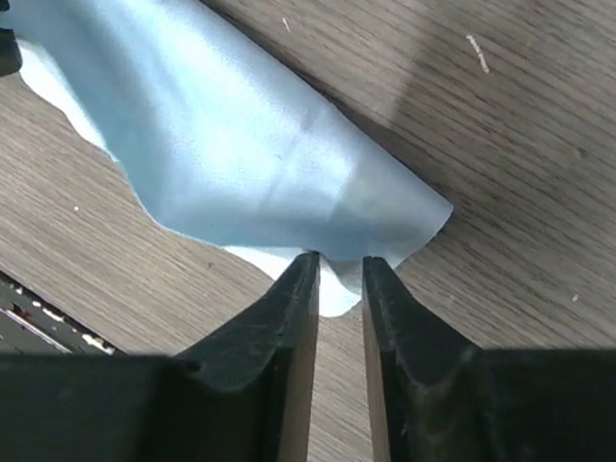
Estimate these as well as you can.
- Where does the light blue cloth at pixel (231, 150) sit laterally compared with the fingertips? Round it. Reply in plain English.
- The left/right gap between the gripper fingers and the light blue cloth measures 3 centimetres left.
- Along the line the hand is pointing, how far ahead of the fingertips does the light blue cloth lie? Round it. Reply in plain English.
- In the pointing direction, the distance still to close between the jaws and the light blue cloth is 3 centimetres.
